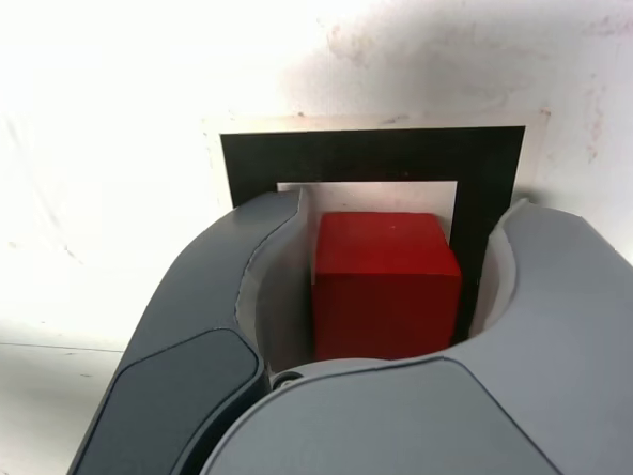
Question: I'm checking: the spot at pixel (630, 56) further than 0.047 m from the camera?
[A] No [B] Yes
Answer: [B]

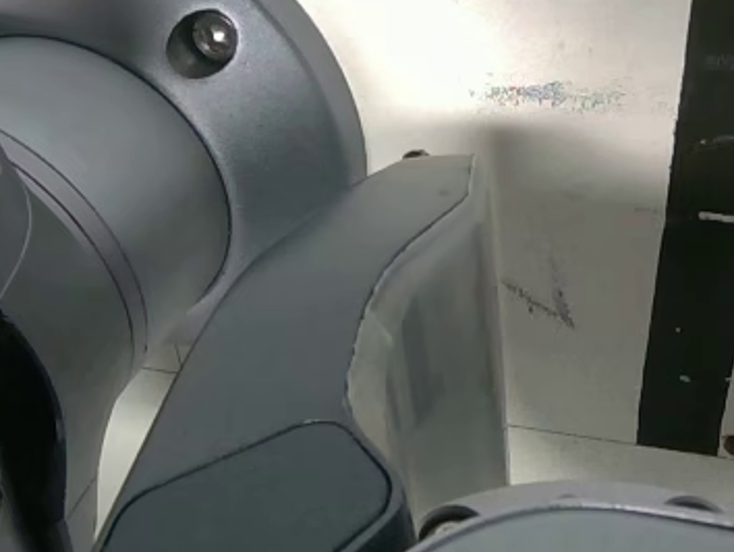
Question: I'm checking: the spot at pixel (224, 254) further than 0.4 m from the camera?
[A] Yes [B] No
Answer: [B]

